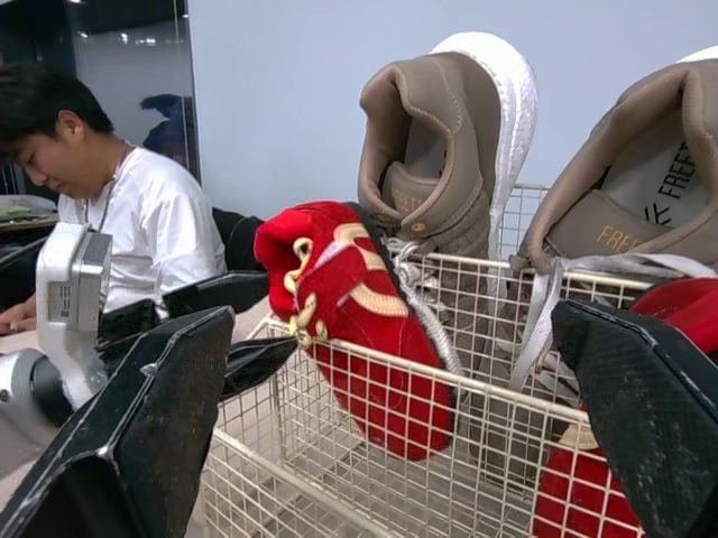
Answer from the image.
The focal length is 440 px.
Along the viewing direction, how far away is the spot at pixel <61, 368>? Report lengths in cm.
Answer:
20.6 centimeters
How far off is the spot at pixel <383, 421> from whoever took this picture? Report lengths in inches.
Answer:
9.4 inches
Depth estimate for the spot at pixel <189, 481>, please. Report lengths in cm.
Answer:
7.3 centimeters
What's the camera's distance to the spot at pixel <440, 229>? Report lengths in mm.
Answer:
254 millimeters
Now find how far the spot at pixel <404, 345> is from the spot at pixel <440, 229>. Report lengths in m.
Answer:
0.070 meters
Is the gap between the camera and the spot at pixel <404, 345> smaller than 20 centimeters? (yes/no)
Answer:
No
